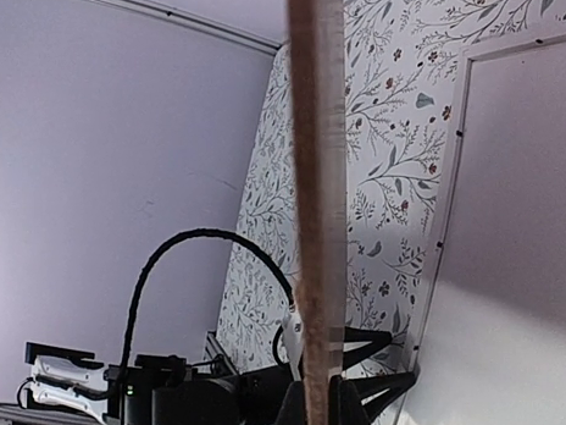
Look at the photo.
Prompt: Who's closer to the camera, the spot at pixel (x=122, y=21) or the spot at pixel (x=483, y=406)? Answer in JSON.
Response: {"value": "spot at pixel (x=483, y=406)"}

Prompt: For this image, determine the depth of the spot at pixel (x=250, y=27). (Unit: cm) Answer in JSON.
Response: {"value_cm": 91.8}

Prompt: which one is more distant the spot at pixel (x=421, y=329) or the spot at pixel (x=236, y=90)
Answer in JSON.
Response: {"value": "spot at pixel (x=236, y=90)"}

